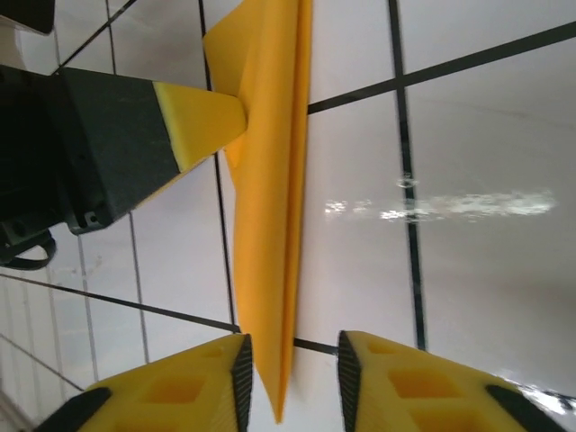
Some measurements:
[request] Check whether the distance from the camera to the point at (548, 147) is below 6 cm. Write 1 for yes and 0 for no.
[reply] 0
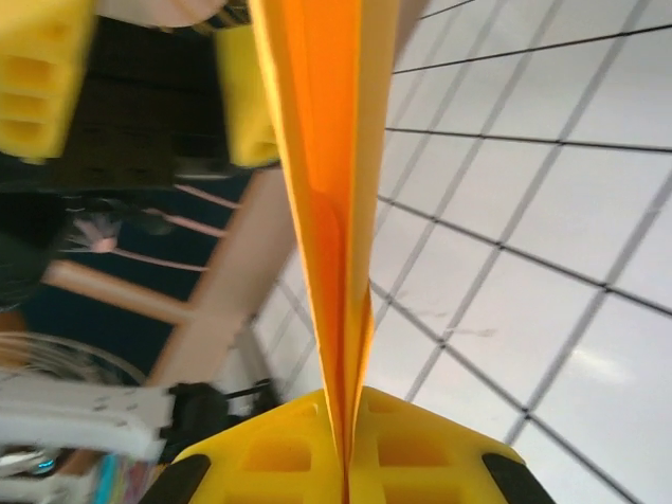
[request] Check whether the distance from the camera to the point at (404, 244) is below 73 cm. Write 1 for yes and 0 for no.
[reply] 1
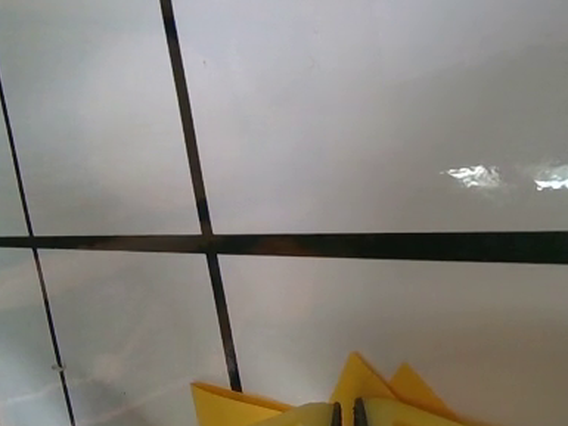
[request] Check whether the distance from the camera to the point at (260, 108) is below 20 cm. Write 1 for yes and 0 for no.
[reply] 1
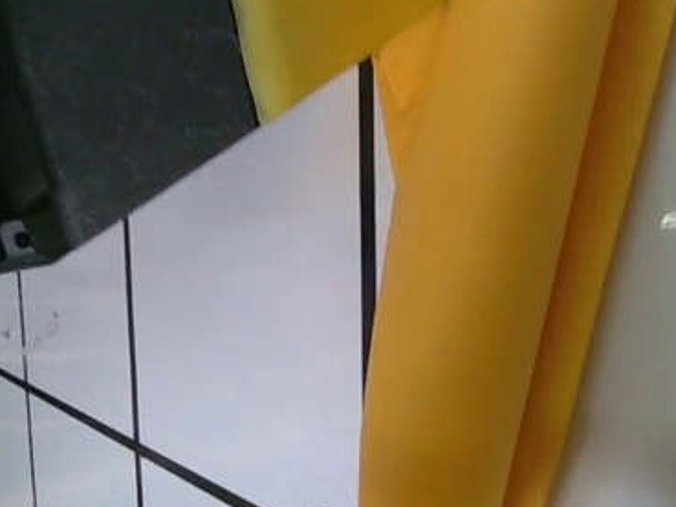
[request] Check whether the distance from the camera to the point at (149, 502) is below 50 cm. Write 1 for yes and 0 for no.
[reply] 1
